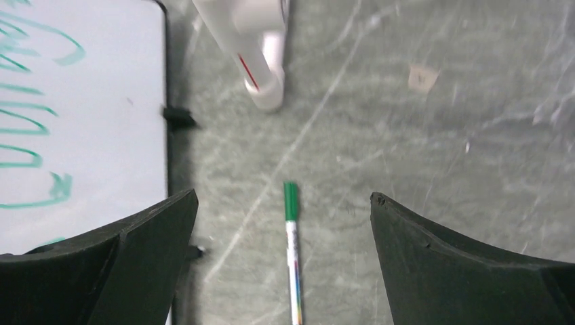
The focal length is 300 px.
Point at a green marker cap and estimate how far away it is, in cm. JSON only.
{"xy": [290, 186], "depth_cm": 30.5}
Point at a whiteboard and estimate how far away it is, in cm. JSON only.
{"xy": [83, 47], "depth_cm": 31.2}
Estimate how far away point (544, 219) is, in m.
0.265
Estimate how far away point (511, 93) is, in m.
0.305
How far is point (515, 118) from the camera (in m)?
0.297
